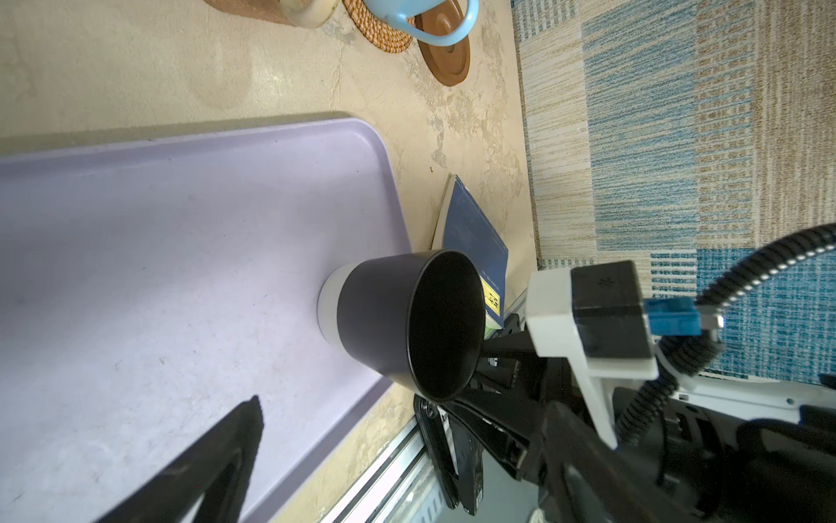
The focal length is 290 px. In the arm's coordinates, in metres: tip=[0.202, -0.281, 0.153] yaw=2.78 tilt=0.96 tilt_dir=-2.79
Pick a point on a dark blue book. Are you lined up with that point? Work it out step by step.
Dark blue book: at (475, 239)
Spot straight below the gripper: (238, 355)
Offset right in the picture ≈ 0.287 m
Offset up in the picture ≈ 0.098 m
Picture right, in the arm's axes = (cos(yaw), sin(yaw)) = (cos(2.78), sin(2.78)) = (-0.935, 0.354)
Picture up, in the arm's axes = (-sin(yaw), cos(yaw)) = (-0.354, -0.935)
Move = offset right × picture right + offset up × picture up = 0.287 × (-0.935, 0.354) + 0.098 × (-0.354, -0.935) = (-0.303, 0.010) m
Target = tip + move = (0.202, -0.281) + (-0.303, 0.010) = (-0.101, -0.271) m
Length of the move = √((-0.303)² + 0.010²) = 0.303 m
Lined up (within 0.02 m)? 0.303 ≥ 0.02, so no
